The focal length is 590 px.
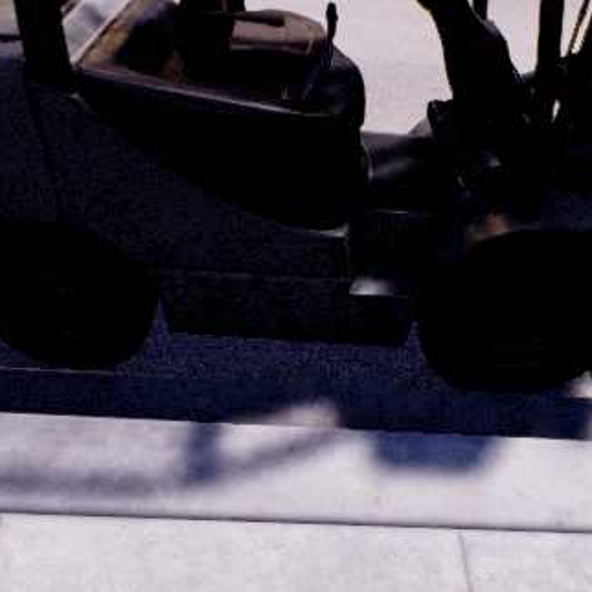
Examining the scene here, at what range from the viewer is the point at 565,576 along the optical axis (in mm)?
1491

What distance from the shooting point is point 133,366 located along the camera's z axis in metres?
2.40

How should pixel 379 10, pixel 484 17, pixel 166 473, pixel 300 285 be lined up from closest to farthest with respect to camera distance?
1. pixel 166 473
2. pixel 300 285
3. pixel 484 17
4. pixel 379 10

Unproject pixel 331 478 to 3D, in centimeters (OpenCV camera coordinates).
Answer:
(11, 54, 168)

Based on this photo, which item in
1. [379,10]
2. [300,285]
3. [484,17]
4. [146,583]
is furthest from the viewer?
[379,10]

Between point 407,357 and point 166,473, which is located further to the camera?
point 407,357

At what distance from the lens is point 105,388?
2207 millimetres

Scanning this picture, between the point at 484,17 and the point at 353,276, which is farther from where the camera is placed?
the point at 484,17

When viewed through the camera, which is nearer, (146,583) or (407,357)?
(146,583)

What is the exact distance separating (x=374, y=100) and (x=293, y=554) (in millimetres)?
4007

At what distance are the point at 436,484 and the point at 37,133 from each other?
1.54 meters

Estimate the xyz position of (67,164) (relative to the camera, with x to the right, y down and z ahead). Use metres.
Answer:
(-0.67, -0.38, 1.84)

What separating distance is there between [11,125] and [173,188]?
1.52 ft

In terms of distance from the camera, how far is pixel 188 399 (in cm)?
218

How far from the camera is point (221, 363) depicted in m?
2.44

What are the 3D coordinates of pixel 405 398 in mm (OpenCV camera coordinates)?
(431, 406, 2234)

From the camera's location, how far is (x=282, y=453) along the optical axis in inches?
68.8

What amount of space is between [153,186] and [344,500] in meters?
1.10

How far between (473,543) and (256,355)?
1.21 meters

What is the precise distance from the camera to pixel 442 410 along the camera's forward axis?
2.19m

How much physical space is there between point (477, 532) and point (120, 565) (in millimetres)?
970

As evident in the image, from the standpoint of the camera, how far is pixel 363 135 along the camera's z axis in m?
2.59

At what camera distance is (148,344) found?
2501mm
